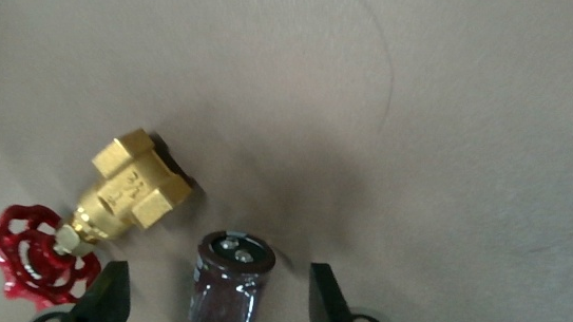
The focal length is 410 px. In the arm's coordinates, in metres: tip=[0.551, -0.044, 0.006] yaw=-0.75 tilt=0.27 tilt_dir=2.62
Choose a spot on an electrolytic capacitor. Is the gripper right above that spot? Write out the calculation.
Electrolytic capacitor: at (225, 298)
Going straight down, the gripper lands at: (218, 293)
Error right in the image ≈ 0.009 m
Error up in the image ≈ 0.010 m
Image right, in the arm's axes = (cos(yaw), sin(yaw)) = (cos(-0.75), sin(-0.75)) = (0.732, -0.682)
Image up, in the arm's axes = (-sin(yaw), cos(yaw)) = (0.682, 0.732)
Move = error right × image right + error up × image up = 0.009 × (0.732, -0.682) + 0.010 × (0.682, 0.732) = (0.013, 0.001) m
New position = tip + move = (0.551, -0.044) + (0.013, 0.001) = (0.564, -0.043) m
Length of the move = √(0.013² + 0.001²) = 0.013 m
Lined up (within 0.02 m)? 0.013 < 0.02, so yes
